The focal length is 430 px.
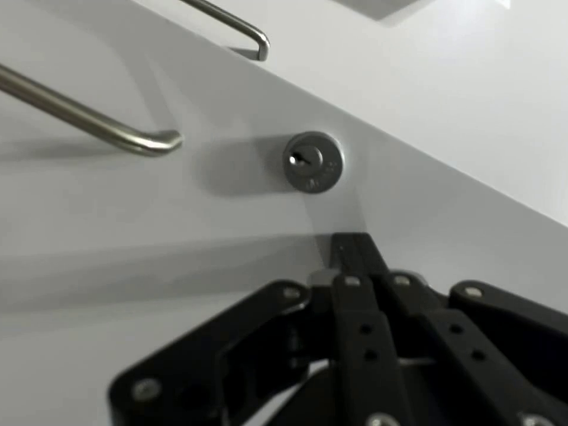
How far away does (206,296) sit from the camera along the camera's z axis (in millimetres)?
171

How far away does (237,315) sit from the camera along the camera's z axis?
0.109m

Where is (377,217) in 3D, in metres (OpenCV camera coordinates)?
(0.036, 0.002, 0.168)

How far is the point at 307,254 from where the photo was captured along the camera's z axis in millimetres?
170

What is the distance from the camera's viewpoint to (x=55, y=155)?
159mm

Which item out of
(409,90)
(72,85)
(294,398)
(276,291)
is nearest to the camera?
(294,398)

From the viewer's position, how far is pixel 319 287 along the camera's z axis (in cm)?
13.2

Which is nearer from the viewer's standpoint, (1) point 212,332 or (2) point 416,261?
(1) point 212,332

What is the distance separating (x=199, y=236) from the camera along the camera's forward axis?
16.7 centimetres

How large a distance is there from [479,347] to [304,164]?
0.088 metres

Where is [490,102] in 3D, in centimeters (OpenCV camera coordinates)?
(16.6, -8.9, 35.4)

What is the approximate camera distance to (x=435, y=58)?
13.66 inches

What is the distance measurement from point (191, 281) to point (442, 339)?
103mm

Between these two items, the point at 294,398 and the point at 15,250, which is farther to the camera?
the point at 15,250

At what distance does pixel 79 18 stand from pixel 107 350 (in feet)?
0.413

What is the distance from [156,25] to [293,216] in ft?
0.278

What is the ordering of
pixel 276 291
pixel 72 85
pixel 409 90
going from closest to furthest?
pixel 276 291 → pixel 72 85 → pixel 409 90

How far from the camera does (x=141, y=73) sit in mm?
155

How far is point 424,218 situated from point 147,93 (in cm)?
11.4

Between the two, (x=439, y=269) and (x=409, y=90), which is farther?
(x=409, y=90)

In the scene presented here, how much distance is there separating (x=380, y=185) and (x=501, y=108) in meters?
0.246

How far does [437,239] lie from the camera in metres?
0.170

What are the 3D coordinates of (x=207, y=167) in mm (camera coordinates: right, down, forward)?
(-29, -17, 162)
